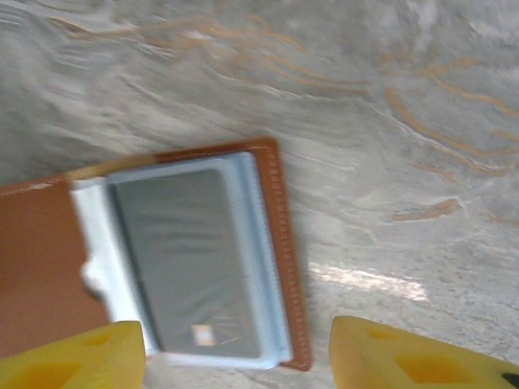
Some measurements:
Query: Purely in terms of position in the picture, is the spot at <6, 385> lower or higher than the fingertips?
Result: Lower.
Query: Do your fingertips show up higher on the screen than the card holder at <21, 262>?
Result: No.
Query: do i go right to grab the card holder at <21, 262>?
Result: No.
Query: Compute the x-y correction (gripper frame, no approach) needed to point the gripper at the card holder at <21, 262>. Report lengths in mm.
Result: Left: 98 millimeters, down: 29 millimeters.
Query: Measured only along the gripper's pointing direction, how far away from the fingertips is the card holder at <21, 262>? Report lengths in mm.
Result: About 72 millimeters.
